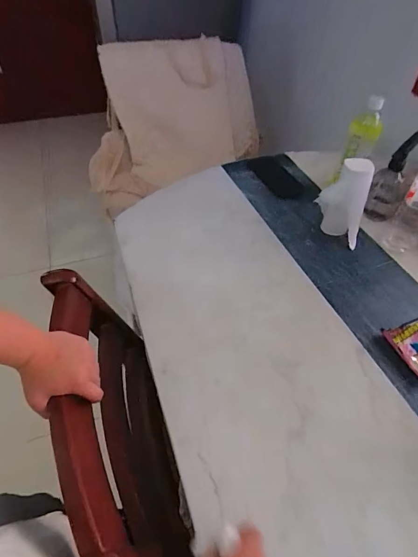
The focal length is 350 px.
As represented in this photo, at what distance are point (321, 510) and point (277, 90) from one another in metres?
1.349

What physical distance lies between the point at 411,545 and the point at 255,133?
133.4 centimetres

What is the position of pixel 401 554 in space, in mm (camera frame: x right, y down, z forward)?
(231, 331, 414)

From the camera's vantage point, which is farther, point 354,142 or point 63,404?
point 354,142

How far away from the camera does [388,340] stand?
0.588 metres

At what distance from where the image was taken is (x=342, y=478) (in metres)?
0.463

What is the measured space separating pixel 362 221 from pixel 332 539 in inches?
24.80

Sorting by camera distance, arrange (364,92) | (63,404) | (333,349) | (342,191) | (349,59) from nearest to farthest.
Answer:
(63,404) < (333,349) < (342,191) < (349,59) < (364,92)

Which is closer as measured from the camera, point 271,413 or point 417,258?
point 271,413

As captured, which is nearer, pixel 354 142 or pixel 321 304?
pixel 321 304

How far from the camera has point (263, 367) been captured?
1.843 feet

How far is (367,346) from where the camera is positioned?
59.2 centimetres

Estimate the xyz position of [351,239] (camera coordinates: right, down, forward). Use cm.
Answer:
(30.3, -8.4, 73.4)

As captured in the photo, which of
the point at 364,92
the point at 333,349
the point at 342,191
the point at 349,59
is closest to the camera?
the point at 333,349

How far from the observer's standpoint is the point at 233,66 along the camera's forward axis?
1206 mm

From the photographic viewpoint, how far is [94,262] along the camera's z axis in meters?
1.807

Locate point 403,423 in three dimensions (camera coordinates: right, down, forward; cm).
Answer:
(27.8, 20.7, 49.4)

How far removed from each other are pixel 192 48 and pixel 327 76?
48.4 centimetres

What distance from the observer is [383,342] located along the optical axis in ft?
1.938

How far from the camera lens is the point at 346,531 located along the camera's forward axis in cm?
43.1

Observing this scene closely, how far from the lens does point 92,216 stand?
1.639m

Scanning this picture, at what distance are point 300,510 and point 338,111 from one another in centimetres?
137.1

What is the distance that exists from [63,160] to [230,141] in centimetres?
89.6
